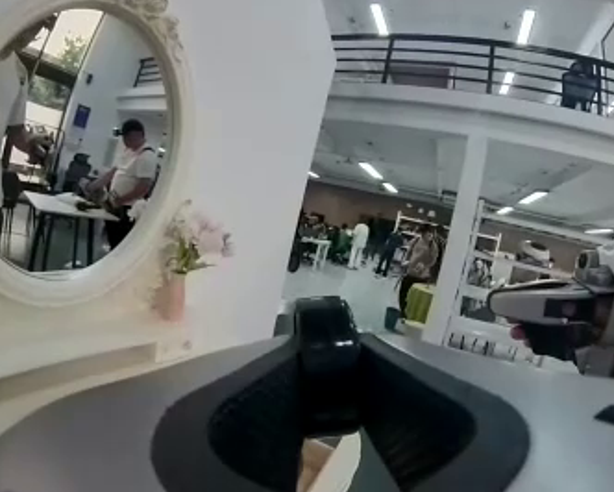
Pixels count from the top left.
Prompt: From the camera's viewpoint, is pixel x=454, y=58 closer in than the black rounded makeup tube @ x=326, y=372?
Response: Nope

Prompt: Let me know the depth of pixel x=156, y=119. [m] Round it.
Response: 0.6 metres

Prompt: Quick one: pixel x=553, y=61 nearer the lens than pixel x=326, y=211?
Response: Yep

Prompt: How far is pixel x=454, y=58 away from the black rounded makeup tube @ x=326, y=372? [m] Round it.
Response: 3.7 metres

Prompt: Estimate the distance between the camera and pixel x=413, y=124. [m] Round it.
Response: 2.7 metres

Prompt: Calculate the distance from pixel x=326, y=211 to pixel x=494, y=8. [m] Round it.
Response: 4.6 metres

Prompt: How far into the scene is pixel x=494, y=8, counting from the camera? [m] Round it.
Response: 2.7 metres

Prompt: please estimate depth for pixel x=502, y=15
[m] Round it.
Response: 2.8 metres

